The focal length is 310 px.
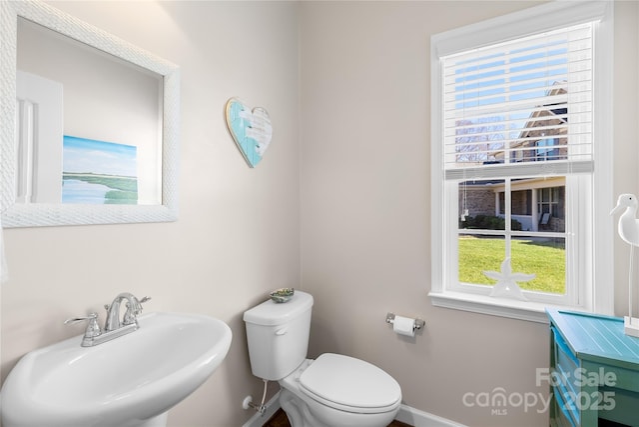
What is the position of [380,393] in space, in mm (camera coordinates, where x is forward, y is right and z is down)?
(1344, 269, 786)

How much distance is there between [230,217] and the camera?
154cm

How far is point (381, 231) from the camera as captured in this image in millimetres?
1811

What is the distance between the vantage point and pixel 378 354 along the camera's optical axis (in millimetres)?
1829

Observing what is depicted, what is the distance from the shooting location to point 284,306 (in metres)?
1.62

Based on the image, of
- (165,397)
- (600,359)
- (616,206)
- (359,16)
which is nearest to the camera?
(165,397)

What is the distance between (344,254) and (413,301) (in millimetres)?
483

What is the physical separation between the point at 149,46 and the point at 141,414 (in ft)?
4.01

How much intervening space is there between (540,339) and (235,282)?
4.88 feet

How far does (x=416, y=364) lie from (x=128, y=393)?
149cm

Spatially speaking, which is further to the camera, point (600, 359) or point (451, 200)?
point (451, 200)

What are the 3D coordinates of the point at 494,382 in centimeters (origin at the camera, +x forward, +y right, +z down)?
(154, 88, 84)

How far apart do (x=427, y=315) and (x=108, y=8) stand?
6.32 ft

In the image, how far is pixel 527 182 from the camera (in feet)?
5.10

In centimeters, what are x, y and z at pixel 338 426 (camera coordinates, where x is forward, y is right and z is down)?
(129, 8, 89)

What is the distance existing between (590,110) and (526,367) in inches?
47.9

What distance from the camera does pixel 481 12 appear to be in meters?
1.54

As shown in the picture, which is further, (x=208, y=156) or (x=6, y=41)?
(x=208, y=156)

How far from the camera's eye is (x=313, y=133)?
2.03m

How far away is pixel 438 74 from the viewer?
5.42 ft

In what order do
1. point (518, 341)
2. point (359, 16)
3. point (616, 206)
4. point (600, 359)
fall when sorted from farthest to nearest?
1. point (359, 16)
2. point (518, 341)
3. point (616, 206)
4. point (600, 359)

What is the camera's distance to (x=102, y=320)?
105 centimetres

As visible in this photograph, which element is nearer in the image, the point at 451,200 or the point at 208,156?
the point at 208,156
